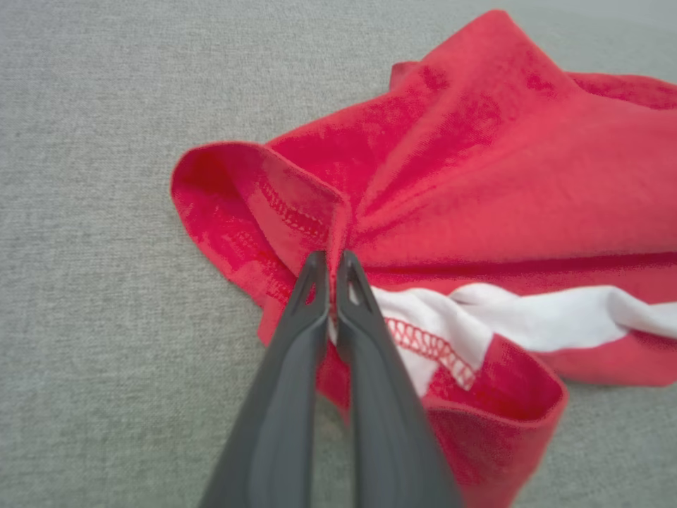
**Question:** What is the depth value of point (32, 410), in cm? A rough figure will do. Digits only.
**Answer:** 9

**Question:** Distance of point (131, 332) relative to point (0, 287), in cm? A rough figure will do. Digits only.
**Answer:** 5

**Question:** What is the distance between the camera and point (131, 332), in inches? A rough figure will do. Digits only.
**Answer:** 4

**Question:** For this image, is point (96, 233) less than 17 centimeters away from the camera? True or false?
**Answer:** True.

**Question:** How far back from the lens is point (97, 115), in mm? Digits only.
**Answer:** 145

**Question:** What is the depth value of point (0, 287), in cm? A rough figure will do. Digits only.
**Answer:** 11

